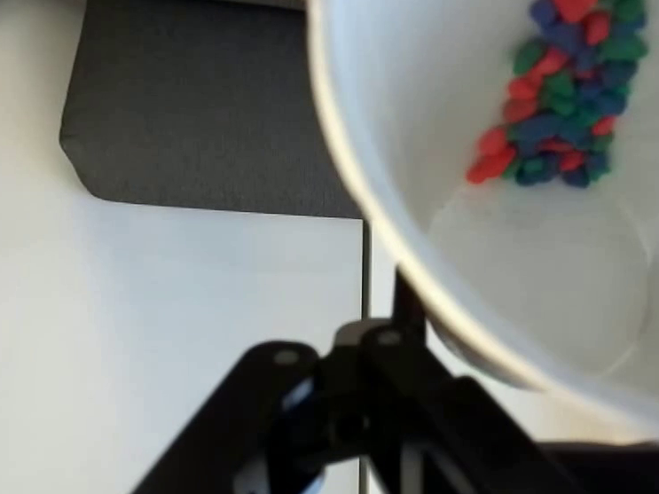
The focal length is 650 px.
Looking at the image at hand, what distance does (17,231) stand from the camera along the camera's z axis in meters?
1.577

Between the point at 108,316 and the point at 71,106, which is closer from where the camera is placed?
the point at 71,106

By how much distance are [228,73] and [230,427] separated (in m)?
1.356

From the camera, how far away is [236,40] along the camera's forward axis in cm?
140.3

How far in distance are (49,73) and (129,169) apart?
455mm

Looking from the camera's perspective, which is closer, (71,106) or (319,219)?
(71,106)

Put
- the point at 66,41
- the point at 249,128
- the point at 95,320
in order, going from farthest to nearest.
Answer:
1. the point at 66,41
2. the point at 95,320
3. the point at 249,128

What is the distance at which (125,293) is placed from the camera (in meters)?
1.527

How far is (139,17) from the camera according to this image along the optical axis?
142.4 centimetres

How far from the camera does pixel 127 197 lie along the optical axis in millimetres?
1565

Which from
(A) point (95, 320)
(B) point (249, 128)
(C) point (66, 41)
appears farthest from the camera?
(C) point (66, 41)

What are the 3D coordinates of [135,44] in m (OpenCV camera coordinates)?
(-0.396, -0.420, 1.404)

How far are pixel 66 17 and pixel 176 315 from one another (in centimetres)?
83.9

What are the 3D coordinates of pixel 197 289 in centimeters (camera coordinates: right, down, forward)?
(-29.4, 9.6, 153.5)

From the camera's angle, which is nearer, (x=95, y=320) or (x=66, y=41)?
(x=95, y=320)

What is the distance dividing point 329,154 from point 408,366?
1303 millimetres

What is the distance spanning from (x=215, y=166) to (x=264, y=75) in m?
0.215

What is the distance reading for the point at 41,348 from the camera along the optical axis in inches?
58.40

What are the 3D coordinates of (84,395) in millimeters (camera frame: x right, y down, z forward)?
(-502, 308, 1449)

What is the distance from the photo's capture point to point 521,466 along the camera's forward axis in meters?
0.081

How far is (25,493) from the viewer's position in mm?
1387

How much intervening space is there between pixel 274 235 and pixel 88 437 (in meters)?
0.575

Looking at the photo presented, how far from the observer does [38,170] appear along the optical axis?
5.327 feet
